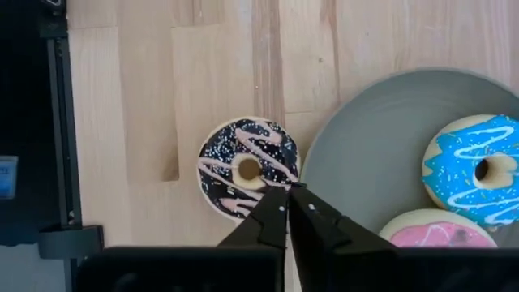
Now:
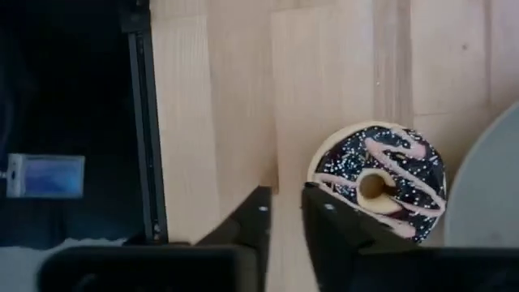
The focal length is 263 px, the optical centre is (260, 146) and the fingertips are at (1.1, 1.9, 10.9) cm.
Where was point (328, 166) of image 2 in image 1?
[207, 151]
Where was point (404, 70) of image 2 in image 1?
[276, 77]
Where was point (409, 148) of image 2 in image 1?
[268, 136]
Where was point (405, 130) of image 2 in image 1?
[266, 122]
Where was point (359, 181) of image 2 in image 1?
[236, 164]
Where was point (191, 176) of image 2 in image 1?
[104, 167]
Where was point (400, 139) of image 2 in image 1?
[262, 129]
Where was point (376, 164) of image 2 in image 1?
[244, 149]
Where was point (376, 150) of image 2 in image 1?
[243, 138]
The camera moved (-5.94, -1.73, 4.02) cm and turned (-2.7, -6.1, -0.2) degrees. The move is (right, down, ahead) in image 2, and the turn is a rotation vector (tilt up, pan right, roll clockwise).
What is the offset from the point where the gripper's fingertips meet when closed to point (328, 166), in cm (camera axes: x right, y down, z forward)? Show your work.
Match in image 1: (207, 151)
Lens distortion: small
Corrected for the turn = (207, 151) rotated by (2.7, 6.1, 0.2) degrees = (236, 138)
Parallax in x = 236 - 328 = -92 px
Pixels from centre = 236 - 260 = -24 px
Depth = (focal length * move right - pixels from centre * move ahead) / parallax = (263 * (-5.94) - (-24) * 4.02) / (-92) = (-1562.22 - (-96.48)) / (-92) = -1465.74 / (-92) = 15.9 cm
Right of the camera = (x - centre x) * depth / focal length = (328 - 260) * 15.9 / 263 = 4.1 cm
Down from the camera = (y - centre y) * depth / focal length = (166 - 146) * 15.9 / 263 = 1.2 cm
From the fingertips = (right, down, depth) - fingertips = (4.1, 1.2, 15.9) - (1.1, 1.9, 10.9) = (3.0, -0.7, 5.0) cm
If I closed now, would that point be between the fingertips? no
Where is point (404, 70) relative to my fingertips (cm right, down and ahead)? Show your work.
Match in image 1: (276, 77)
Lens distortion: small
Corrected for the turn = (276, 77) rotated by (2.7, 6.1, 0.2) degrees = (305, 63)
Parallax in x = 305 - 404 = -99 px
Pixels from centre = 305 - 260 = 45 px
Depth = (focal length * move right - pixels from centre * move ahead) / parallax = (263 * (-5.94) - 45 * 4.02) / (-99) = (-1562.22 - 180.9) / (-99) = -1743.12 / (-99) = 17.6 cm
Right of the camera = (x - centre x) * depth / focal length = (404 - 260) * 17.6 / 263 = 9.6 cm
Down from the camera = (y - centre y) * depth / focal length = (70 - 146) * 17.6 / 263 = -5.1 cm
From the fingertips = (right, down, depth) - fingertips = (9.6, -5.1, 17.6) - (1.1, 1.9, 10.9) = (8.5, -7.0, 6.7) cm
If I closed now, would that point be between the fingertips? no
